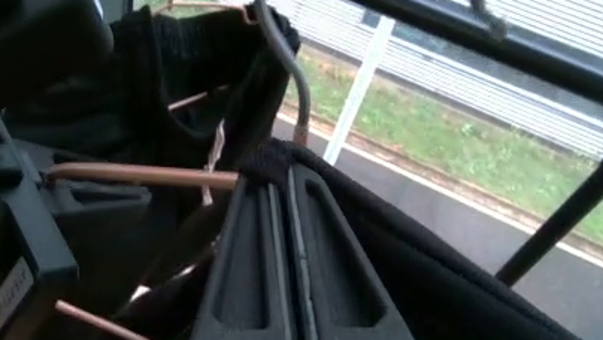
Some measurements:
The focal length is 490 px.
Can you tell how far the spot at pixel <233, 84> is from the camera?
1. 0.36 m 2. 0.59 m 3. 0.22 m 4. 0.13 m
2
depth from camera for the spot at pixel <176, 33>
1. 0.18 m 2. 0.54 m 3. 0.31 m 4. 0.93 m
2
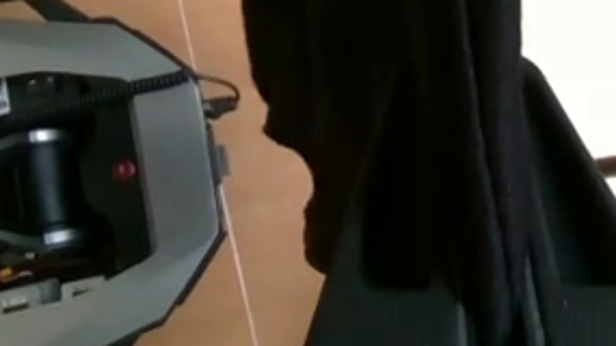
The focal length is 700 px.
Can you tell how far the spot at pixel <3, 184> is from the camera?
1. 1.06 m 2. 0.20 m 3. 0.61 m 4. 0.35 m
1
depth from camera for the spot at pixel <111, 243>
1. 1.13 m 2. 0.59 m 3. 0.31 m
1
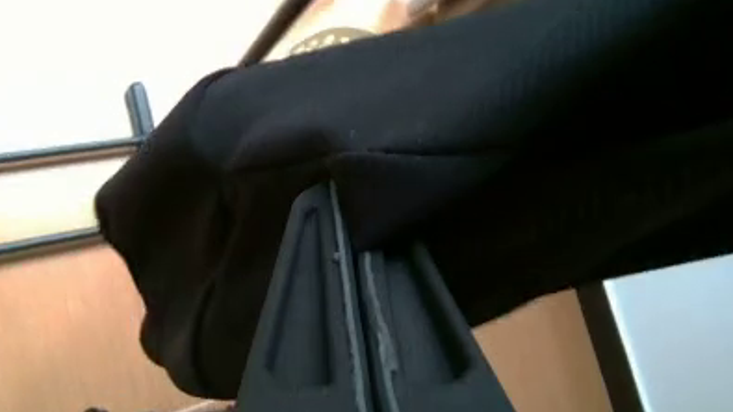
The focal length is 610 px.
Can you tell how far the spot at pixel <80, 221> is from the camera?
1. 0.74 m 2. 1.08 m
2
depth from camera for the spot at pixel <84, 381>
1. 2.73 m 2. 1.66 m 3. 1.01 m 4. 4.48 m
3
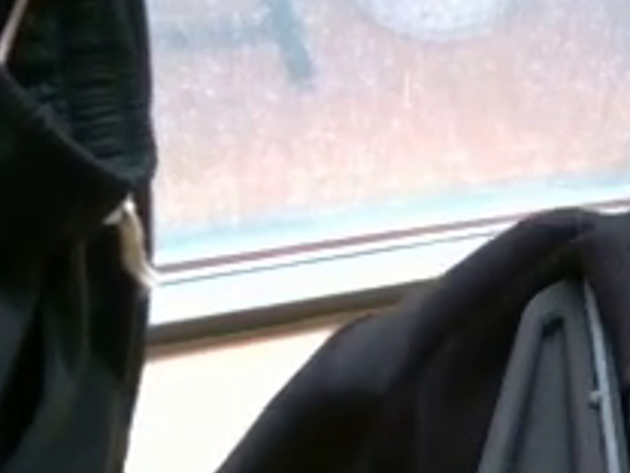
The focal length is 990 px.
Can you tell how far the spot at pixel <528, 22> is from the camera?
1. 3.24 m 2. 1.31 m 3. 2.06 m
2
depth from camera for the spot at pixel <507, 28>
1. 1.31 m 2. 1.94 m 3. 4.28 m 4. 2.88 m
1
